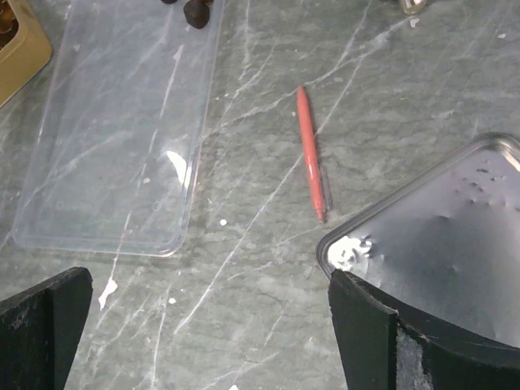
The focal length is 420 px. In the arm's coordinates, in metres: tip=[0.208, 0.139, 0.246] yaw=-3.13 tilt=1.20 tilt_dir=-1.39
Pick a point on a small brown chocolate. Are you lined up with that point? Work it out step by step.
Small brown chocolate: pixel (195, 20)
Spot straight below the gripper: (334, 322)
Offset right in the picture ≈ -0.135 m
Offset up in the picture ≈ 0.357 m
Picture right, in the arm's axes = (cos(yaw), sin(yaw)) = (cos(-3.13), sin(-3.13)) = (-1.000, -0.012)
Picture up, in the arm's axes = (-sin(yaw), cos(yaw)) = (0.012, -1.000)
Move = offset right × picture right + offset up × picture up = -0.135 × (-1.000, -0.012) + 0.357 × (0.012, -1.000) = (0.139, -0.355) m
New position = tip + move = (0.208, 0.139) + (0.139, -0.355) = (0.347, -0.216) m
Length of the move = √(0.139² + (-0.355)²) = 0.381 m
Lined up (within 0.02 m)? 0.381 ≥ 0.02, so no
